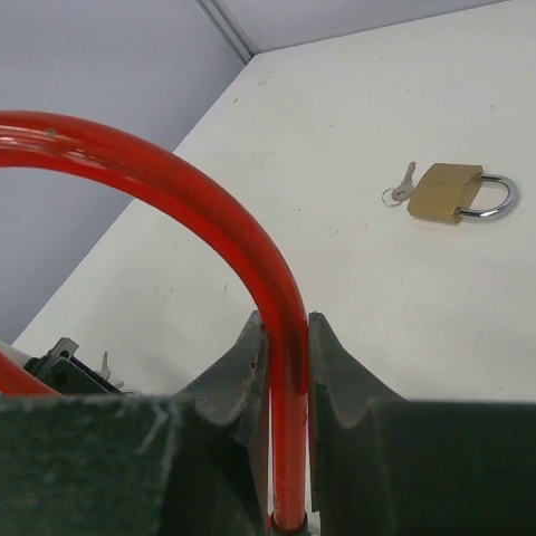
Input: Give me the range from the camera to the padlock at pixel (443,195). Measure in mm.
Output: 313 millimetres
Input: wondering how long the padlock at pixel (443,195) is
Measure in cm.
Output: 7.3 centimetres
